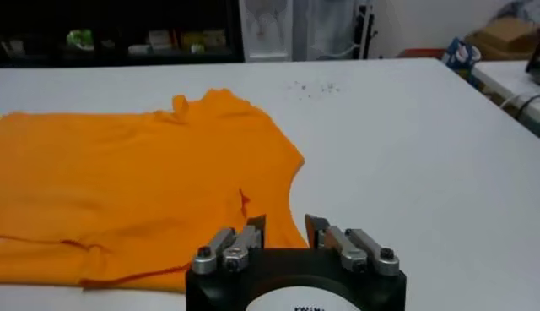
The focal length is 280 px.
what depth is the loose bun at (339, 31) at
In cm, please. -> Not in view.
